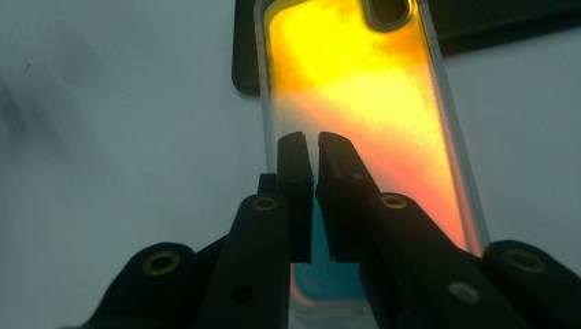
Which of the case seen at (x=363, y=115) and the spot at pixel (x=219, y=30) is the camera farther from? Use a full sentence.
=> For the case seen at (x=363, y=115) versus the spot at pixel (x=219, y=30), the deeper object is the spot at pixel (x=219, y=30).
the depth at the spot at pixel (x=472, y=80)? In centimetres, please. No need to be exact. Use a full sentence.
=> In camera coordinates, the spot at pixel (x=472, y=80) has a depth of 12 centimetres.
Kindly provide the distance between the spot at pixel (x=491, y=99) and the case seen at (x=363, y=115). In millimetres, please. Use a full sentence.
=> The vector from the spot at pixel (x=491, y=99) to the case seen at (x=363, y=115) has a length of 50 millimetres.
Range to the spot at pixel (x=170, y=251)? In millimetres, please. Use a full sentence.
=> From the lens, the spot at pixel (x=170, y=251) is about 61 millimetres away.
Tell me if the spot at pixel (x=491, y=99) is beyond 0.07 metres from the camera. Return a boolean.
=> true
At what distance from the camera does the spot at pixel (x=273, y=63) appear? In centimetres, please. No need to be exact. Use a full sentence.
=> In camera coordinates, the spot at pixel (x=273, y=63) has a depth of 16 centimetres.
